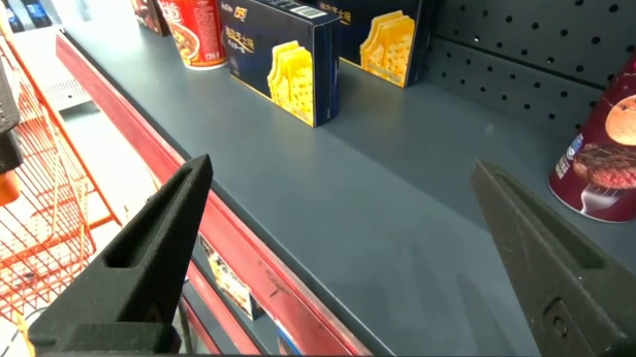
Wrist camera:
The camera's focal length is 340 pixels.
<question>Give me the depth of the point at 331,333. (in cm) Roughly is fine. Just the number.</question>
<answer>22</answer>
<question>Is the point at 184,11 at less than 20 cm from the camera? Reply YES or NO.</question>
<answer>NO</answer>
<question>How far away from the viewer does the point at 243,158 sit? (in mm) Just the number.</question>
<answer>319</answer>
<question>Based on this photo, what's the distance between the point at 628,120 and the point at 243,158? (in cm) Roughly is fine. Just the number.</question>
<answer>29</answer>
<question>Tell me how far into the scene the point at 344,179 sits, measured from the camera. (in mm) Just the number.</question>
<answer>298</answer>
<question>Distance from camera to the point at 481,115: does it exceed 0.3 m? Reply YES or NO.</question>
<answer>YES</answer>
